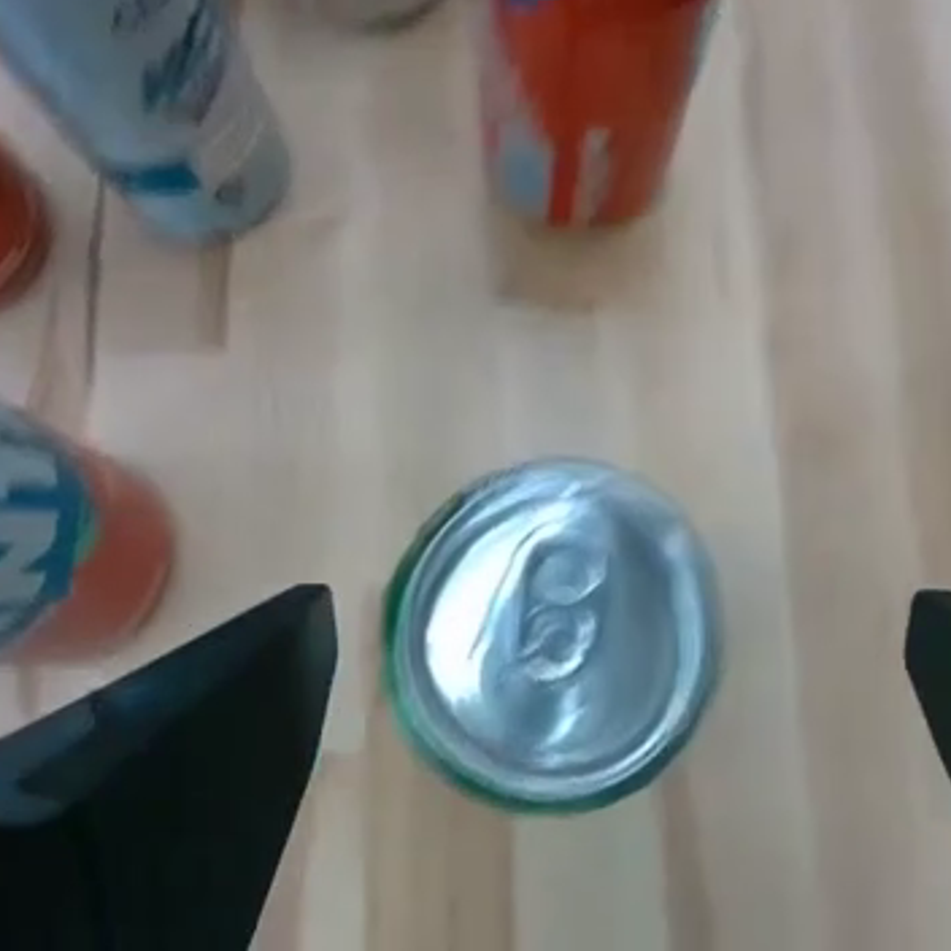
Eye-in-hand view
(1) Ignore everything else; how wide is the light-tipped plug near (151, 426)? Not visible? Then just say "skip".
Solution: skip
